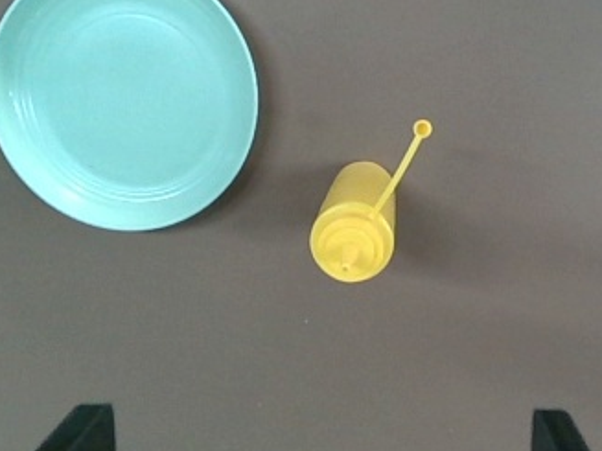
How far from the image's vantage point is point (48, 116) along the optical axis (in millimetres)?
552

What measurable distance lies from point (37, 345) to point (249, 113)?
0.875ft

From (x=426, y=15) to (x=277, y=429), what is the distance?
1.156 feet

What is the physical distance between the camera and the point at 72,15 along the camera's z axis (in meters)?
0.53

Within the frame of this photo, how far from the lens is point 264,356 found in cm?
58.9

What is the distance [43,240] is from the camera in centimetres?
58.7

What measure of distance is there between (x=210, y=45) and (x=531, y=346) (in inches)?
13.35

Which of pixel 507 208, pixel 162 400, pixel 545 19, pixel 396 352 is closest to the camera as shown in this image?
pixel 545 19

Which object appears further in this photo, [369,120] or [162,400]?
[162,400]

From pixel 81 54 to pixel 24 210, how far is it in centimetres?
13.4

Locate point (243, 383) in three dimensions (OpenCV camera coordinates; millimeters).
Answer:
(-45, 127, 597)

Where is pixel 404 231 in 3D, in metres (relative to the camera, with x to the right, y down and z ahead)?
(0.080, 0.004, 0.546)

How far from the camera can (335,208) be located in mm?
409

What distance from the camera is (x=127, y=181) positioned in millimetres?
559

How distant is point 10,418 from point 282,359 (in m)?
0.24

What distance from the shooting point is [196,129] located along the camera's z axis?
1.776 ft

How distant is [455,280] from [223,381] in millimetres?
205

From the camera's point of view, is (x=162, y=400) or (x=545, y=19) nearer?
(x=545, y=19)

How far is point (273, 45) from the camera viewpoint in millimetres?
523

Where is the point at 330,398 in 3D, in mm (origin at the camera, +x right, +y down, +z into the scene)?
(25, 139, 591)

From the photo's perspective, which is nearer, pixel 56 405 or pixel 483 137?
pixel 483 137

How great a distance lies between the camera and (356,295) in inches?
22.25

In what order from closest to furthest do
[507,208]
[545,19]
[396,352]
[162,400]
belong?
[545,19] < [507,208] < [396,352] < [162,400]
